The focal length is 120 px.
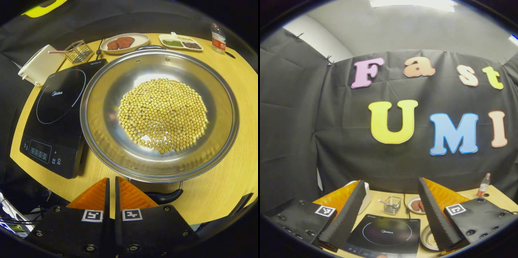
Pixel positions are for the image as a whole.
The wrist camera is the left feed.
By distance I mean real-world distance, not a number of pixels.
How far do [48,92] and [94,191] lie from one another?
33.9cm

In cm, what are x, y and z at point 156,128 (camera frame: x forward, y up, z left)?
(19.8, 0.1, -4.9)

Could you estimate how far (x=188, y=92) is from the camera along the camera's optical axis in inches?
7.82

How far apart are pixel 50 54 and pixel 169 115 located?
1.735ft

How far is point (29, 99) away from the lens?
39.9 cm

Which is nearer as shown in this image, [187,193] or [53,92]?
[187,193]

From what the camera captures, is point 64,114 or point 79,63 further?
point 79,63

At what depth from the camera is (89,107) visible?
0.185 m

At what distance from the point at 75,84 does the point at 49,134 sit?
0.499ft

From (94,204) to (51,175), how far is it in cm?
25.2

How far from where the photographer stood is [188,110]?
19.1cm

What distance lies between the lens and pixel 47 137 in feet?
0.706

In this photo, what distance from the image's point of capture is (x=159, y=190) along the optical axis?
0.590ft

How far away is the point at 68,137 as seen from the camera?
0.661 feet

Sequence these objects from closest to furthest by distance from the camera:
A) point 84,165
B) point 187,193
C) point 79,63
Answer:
point 187,193
point 84,165
point 79,63

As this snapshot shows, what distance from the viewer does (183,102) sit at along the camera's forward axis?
196 mm

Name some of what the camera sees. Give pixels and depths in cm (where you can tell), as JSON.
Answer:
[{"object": "table", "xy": [249, 143]}, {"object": "white toaster", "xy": [39, 65], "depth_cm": 28.2}, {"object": "bottle", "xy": [218, 34]}, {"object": "black induction cooktop", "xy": [59, 107], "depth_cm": 23.2}, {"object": "divided dish", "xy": [180, 42]}, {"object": "wire basket", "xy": [78, 51]}]

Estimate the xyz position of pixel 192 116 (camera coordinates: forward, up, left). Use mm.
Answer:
(186, 26, -117)
